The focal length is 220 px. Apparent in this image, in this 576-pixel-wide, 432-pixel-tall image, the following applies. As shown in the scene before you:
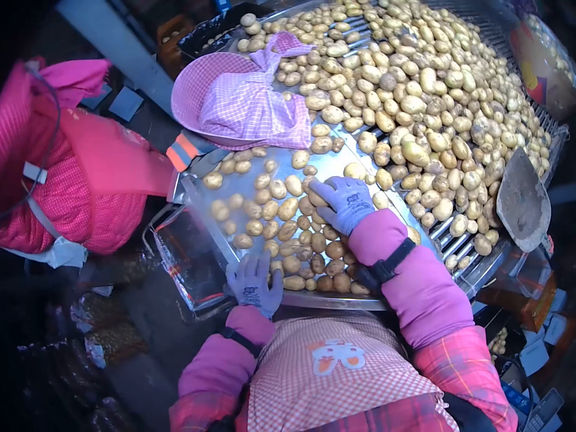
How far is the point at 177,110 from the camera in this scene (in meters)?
0.386

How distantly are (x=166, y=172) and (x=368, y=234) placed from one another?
58.2 centimetres

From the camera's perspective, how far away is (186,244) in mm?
799

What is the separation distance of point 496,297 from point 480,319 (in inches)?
16.95

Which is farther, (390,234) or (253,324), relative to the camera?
(253,324)

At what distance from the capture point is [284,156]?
0.507 metres

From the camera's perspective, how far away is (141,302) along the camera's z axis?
1.342m

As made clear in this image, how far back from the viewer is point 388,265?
12.22 inches

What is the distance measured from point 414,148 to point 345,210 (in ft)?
0.675

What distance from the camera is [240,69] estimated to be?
483mm

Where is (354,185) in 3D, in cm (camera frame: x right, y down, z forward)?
(12.3, -5.9, 39.9)

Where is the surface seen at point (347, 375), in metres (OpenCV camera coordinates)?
(0.057, 0.164, 0.179)

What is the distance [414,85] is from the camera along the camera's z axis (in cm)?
37.8

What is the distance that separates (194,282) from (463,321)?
664 mm

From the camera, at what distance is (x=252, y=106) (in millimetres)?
461

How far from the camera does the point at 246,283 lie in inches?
16.72

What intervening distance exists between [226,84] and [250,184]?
262 millimetres

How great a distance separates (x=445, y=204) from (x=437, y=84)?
31.2 centimetres

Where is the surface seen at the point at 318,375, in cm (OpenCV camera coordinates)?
(3.0, 17.3, 19.4)
